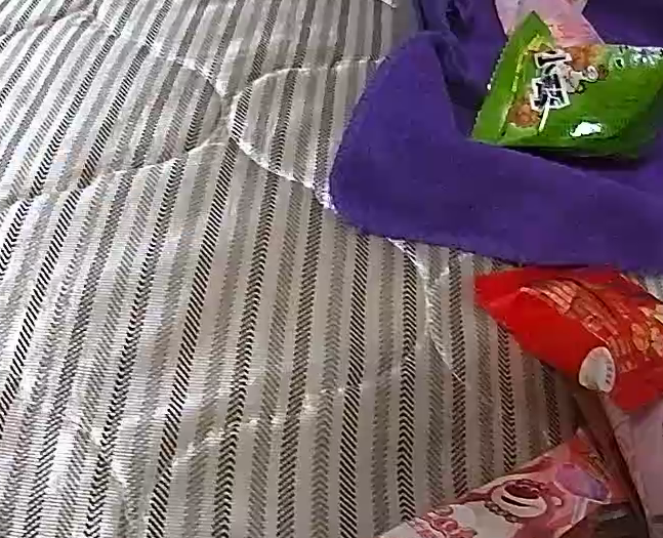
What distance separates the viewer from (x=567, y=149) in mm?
230

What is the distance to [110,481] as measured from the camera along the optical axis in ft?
0.47

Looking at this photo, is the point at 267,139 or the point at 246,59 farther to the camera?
the point at 246,59

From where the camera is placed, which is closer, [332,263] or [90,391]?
[90,391]

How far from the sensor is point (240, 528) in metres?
0.14

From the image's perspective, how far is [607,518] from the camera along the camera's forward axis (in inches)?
5.59

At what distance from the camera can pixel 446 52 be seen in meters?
0.22

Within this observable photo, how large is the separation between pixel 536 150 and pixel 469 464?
13.3 centimetres

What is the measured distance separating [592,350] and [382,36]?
0.18 metres

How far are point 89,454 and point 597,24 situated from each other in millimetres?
342

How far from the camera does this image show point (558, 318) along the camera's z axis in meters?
0.18

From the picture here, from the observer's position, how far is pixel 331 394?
0.559ft

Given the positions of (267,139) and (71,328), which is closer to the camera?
(71,328)

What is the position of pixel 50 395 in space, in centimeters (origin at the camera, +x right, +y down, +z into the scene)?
(-7.5, 3.1, 15.4)

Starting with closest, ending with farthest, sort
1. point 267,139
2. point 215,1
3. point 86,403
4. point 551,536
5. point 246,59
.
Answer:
1. point 551,536
2. point 86,403
3. point 267,139
4. point 246,59
5. point 215,1

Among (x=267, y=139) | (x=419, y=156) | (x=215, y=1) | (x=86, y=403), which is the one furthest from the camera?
(x=215, y=1)

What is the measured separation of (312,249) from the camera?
198mm

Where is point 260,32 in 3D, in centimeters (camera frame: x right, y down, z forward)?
(-3.2, -10.5, 26.3)

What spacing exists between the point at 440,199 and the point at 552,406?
0.241 feet

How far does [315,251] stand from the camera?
0.20 m

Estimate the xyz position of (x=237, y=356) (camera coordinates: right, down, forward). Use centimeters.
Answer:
(-2.6, 2.4, 17.2)

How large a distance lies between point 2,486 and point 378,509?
9.8cm

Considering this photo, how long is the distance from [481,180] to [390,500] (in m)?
0.10
